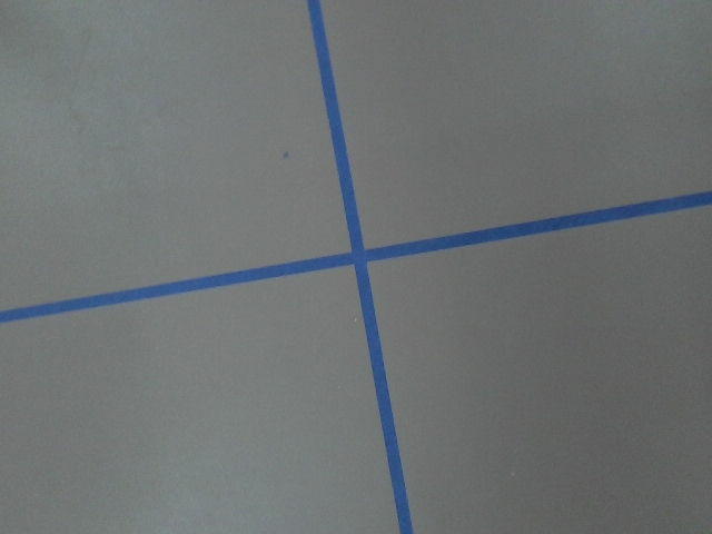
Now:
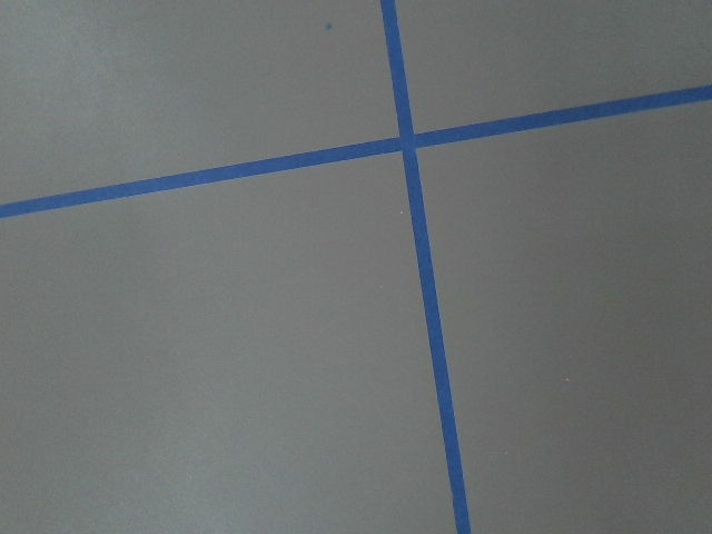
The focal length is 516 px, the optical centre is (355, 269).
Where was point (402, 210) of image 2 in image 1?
[355, 316]
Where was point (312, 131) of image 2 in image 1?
[275, 248]
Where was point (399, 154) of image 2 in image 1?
[352, 267]
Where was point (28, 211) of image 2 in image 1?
[30, 318]
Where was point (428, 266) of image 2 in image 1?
[380, 366]
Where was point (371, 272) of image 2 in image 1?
[329, 371]
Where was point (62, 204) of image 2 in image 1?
[60, 311]
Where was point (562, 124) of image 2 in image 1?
[493, 240]
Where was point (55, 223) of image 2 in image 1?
[53, 328]
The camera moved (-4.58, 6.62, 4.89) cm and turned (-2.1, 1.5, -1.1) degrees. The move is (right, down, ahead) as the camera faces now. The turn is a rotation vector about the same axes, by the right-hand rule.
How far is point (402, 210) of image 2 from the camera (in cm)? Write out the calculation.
In image 1: (355, 316)
Lens distortion: small
Corrected for the turn = (355, 316) rotated by (2.1, -1.5, 1.1) degrees = (341, 297)
Disparity in y = 297 - 210 = 87 px
Pixels from centre = 297 - 269 = 28 px
Depth = (focal length * move down - pixels from centre * move ahead) / disparity = (516 * 6.62 - 28 * 4.89) / 87 = (3415.92 - 136.92) / 87 = 3279 / 87 = 37.7 cm
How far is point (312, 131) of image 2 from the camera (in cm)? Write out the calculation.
In image 1: (275, 248)
Lens distortion: small
Corrected for the turn = (275, 248) rotated by (2.1, -1.5, 1.1) degrees = (262, 227)
Disparity in y = 227 - 131 = 96 px
Pixels from centre = 227 - 269 = -42 px
Depth = (focal length * move down - pixels from centre * move ahead) / disparity = (516 * 6.62 - (-42) * 4.89) / 96 = (3415.92 - (-205.38)) / 96 = 3621.3 / 96 = 37.7 cm
